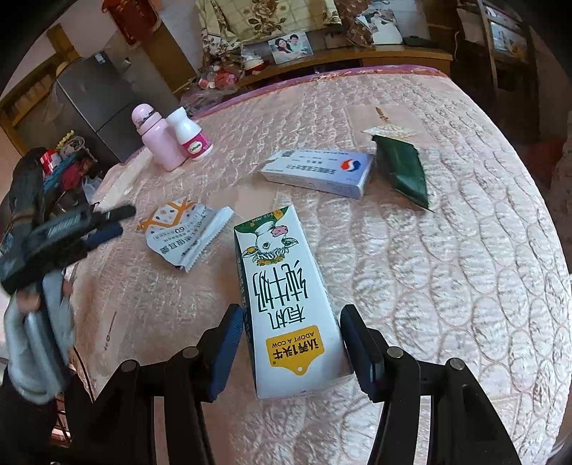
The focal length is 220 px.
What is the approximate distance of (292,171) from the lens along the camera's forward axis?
20.5 cm

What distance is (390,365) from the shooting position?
6.7 cm

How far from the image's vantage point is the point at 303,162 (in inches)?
8.18

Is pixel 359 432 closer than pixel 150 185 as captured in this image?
Yes

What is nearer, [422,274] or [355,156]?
[422,274]

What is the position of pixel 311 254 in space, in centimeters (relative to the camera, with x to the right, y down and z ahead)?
(1.3, 0.0, 12.6)

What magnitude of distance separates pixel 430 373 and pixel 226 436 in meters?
0.14

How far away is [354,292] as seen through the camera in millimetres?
145

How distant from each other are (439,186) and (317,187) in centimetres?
11.7

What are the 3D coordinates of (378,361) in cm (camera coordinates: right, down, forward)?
(3.2, 3.8, 6.8)

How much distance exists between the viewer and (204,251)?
0.22 m

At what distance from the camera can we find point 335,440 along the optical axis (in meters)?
0.10

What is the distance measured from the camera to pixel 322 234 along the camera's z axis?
17.9 centimetres

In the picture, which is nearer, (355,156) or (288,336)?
(288,336)

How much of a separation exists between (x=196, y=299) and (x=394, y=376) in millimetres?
178

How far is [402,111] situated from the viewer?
0.24 metres

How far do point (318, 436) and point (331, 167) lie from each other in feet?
0.70

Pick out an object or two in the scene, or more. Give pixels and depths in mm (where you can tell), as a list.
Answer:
- pink bottle [157,143]: 345 mm
- dark green wrapper [404,168]: 150 mm
- small paper scrap [390,131]: 224 mm
- pink quilted bed [446,250]: 132 mm
- wooden shelf [357,57]
